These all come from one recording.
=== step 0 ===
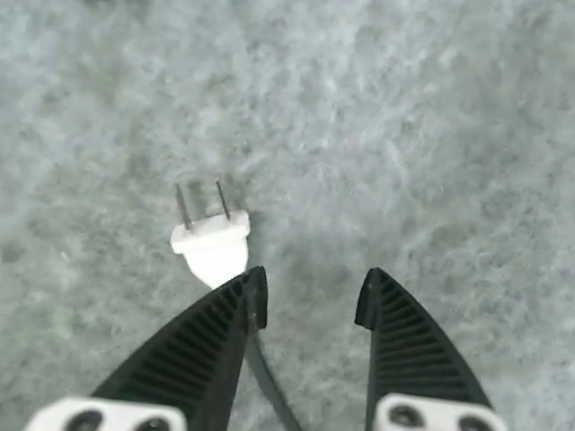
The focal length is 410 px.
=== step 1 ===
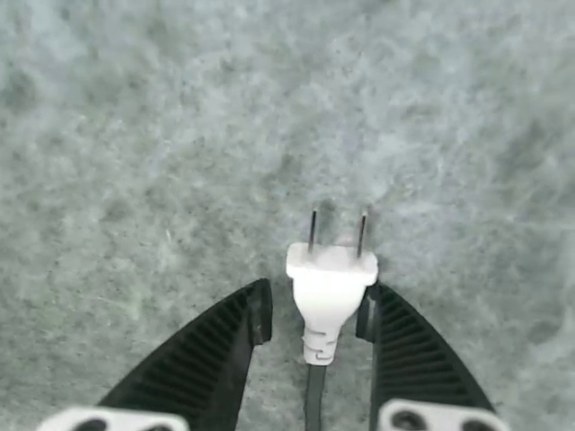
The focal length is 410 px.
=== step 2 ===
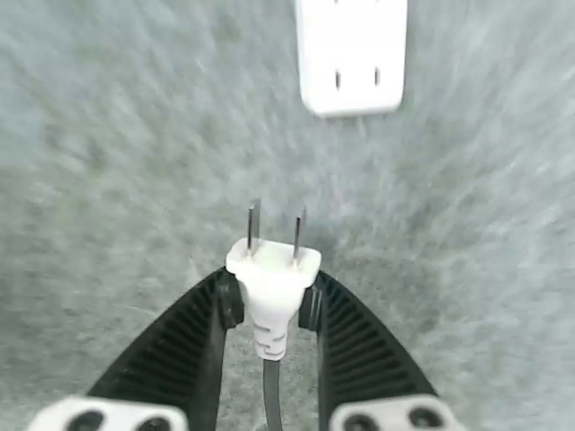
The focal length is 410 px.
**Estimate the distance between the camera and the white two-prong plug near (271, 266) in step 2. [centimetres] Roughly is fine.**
13

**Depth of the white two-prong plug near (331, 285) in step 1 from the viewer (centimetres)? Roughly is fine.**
11

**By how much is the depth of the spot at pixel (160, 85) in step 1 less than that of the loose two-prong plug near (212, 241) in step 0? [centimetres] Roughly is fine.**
3

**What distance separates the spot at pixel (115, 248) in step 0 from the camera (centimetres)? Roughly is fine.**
14

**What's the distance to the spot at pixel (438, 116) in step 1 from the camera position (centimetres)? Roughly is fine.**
10

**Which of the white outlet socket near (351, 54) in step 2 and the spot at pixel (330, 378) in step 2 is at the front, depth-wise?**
spot at pixel (330, 378) in step 2

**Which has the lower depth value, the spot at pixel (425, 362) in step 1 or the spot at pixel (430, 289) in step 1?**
spot at pixel (425, 362) in step 1

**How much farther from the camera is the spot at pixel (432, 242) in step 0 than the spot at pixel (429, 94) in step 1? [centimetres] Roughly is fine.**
5

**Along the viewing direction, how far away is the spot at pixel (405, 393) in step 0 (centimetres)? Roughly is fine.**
8

